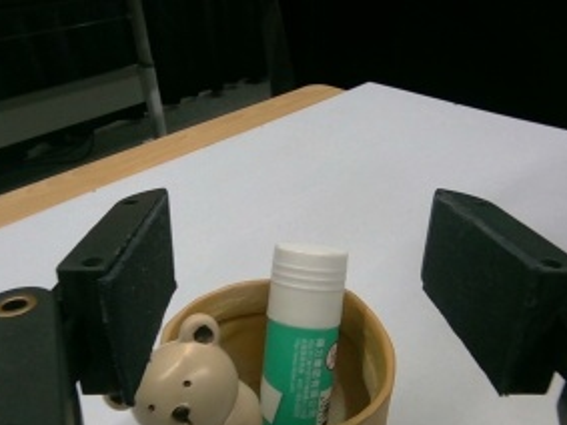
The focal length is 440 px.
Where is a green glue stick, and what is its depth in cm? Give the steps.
Pixel: (307, 265)
Edges: (266, 337), (336, 344)
Apparent size = √((336 - 266)² + (344 - 337)²) = 70 px
True size ≈ 2.4 cm
Distance from the camera = focal length · true size / apparent size = 440 · 2.4 / 70 = 15.1 cm
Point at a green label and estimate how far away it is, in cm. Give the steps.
Pixel: (299, 357)
Edges: (262, 376), (332, 382)
Apparent size = √((332 - 262)² + (382 - 376)²) = 70 px
True size ≈ 2.4 cm
Distance from the camera = focal length · true size / apparent size = 440 · 2.4 / 70 = 15.1 cm
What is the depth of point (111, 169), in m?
0.460
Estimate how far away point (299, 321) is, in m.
0.142
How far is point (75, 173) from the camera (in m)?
0.457
